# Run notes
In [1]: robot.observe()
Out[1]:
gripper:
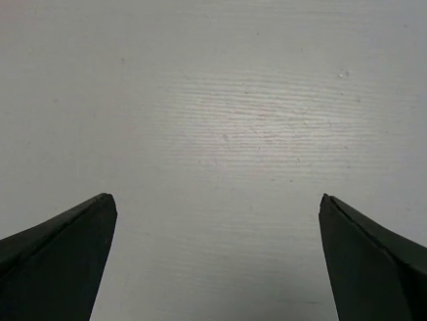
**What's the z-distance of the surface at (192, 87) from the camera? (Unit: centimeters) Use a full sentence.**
The surface at (192, 87) sits 32.0 cm from the camera.

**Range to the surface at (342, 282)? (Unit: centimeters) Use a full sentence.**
From where the picture was taken, the surface at (342, 282) is about 11.8 cm away.

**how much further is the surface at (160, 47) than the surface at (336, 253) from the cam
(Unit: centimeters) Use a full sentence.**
Along the optical axis, the surface at (160, 47) is offset behind the surface at (336, 253) by 20.3 cm.

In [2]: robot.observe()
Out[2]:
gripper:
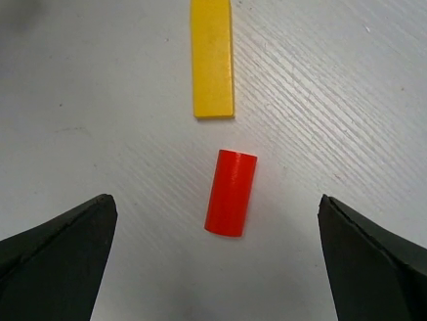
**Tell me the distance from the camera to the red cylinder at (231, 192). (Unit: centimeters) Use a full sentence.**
From where the picture was taken, the red cylinder at (231, 192) is about 22.9 cm away.

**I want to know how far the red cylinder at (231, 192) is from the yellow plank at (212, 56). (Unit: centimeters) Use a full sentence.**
Between the red cylinder at (231, 192) and the yellow plank at (212, 56), the distance is 8.5 cm.

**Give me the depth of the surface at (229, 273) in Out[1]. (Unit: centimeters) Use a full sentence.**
The distance between the camera and the surface at (229, 273) in Out[1] comes out to 29.9 cm.

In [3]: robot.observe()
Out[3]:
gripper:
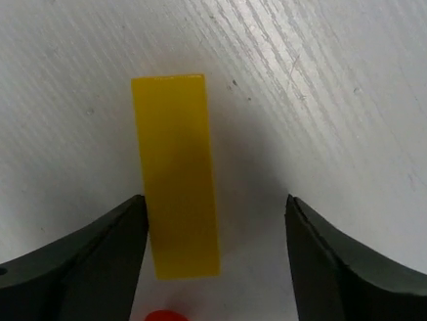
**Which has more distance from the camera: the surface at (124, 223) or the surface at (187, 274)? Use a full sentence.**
Of the surface at (187, 274) and the surface at (124, 223), the camera is farther from the surface at (187, 274).

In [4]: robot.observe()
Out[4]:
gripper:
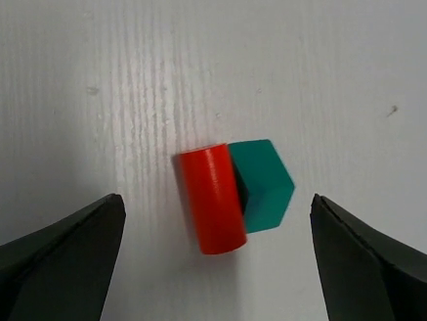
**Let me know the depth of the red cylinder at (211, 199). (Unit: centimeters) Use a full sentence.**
The red cylinder at (211, 199) appears at a camera distance of 17.6 cm.

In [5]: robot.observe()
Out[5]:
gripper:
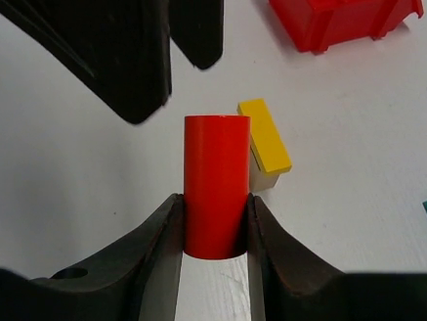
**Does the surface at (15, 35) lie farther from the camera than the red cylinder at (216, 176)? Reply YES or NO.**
YES

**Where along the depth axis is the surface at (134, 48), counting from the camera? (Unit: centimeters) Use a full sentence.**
The range from the camera to the surface at (134, 48) is 9.1 cm.

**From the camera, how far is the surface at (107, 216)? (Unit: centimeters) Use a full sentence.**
From where the picture was taken, the surface at (107, 216) is about 36.5 cm away.

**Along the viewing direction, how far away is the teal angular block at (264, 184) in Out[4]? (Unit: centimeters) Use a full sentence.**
The estimated depth of the teal angular block at (264, 184) in Out[4] from the camera is 18.4 cm.

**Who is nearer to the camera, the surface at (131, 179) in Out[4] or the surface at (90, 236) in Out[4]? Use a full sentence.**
Between the surface at (90, 236) in Out[4] and the surface at (131, 179) in Out[4], the nearer to the camera turns out to be the surface at (90, 236) in Out[4].

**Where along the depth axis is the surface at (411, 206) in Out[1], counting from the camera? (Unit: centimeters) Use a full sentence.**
The camera is separated from the surface at (411, 206) in Out[1] by 27.6 cm.

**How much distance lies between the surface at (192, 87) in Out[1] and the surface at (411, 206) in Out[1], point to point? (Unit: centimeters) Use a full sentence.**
As the crow flies, the surface at (192, 87) in Out[1] to the surface at (411, 206) in Out[1] is 19.5 cm.

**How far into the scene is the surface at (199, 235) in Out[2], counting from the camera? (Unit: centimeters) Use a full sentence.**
The surface at (199, 235) in Out[2] lies at roughly 25.1 cm from the camera.

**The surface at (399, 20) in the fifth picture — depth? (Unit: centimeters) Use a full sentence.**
From where the picture was taken, the surface at (399, 20) in the fifth picture is about 48.5 cm away.

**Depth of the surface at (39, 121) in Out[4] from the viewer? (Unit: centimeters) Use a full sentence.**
From the lens, the surface at (39, 121) in Out[4] is about 17.5 cm away.

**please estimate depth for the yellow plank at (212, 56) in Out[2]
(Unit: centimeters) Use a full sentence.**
The yellow plank at (212, 56) in Out[2] is at a depth of 23.9 cm.

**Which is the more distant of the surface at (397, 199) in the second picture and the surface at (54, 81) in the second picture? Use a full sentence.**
From the camera's viewpoint, the farther of the surface at (397, 199) in the second picture and the surface at (54, 81) in the second picture is the surface at (54, 81) in the second picture.

